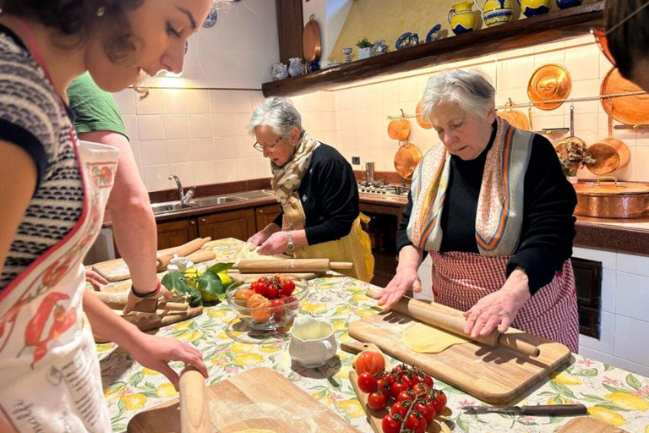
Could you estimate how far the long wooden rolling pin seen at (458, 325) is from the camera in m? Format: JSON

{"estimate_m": 1.78}

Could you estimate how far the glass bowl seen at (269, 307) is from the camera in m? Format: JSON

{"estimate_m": 1.91}

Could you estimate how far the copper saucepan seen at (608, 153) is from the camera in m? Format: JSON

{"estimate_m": 3.44}

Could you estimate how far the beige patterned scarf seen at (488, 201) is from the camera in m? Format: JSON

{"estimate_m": 2.16}

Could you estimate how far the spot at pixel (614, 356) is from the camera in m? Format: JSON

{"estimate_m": 2.99}

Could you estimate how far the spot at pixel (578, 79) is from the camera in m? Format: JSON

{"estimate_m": 3.55}

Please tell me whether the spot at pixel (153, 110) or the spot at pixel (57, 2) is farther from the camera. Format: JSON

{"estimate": "spot at pixel (153, 110)"}

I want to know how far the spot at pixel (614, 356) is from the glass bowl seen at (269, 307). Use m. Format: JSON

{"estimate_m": 1.86}

